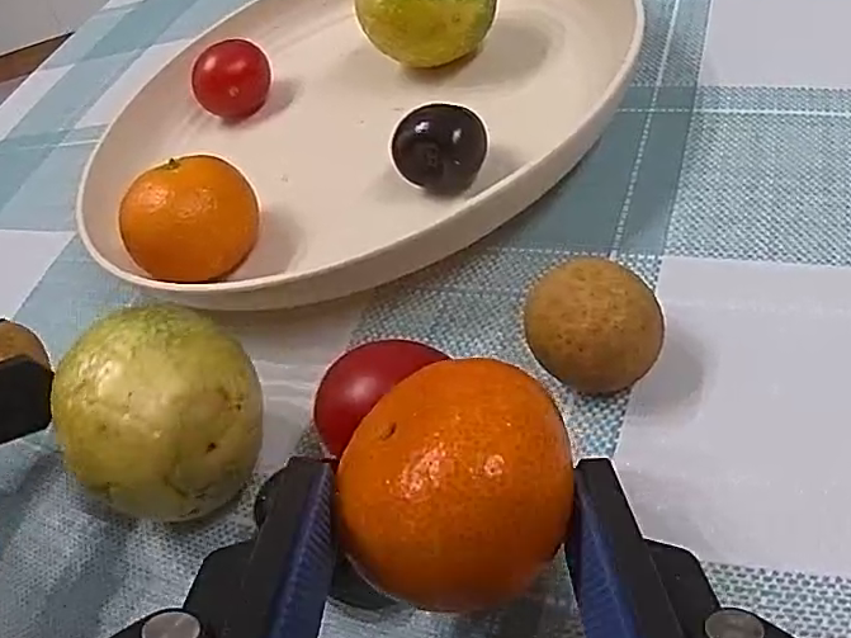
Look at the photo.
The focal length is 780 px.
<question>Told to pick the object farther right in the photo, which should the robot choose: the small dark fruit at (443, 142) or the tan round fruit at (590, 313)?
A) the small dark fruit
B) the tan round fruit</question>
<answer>B</answer>
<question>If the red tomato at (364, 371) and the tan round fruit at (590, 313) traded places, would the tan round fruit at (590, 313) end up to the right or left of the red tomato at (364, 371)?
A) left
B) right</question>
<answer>A</answer>
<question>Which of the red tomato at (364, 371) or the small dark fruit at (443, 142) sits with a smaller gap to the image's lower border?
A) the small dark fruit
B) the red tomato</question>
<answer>B</answer>
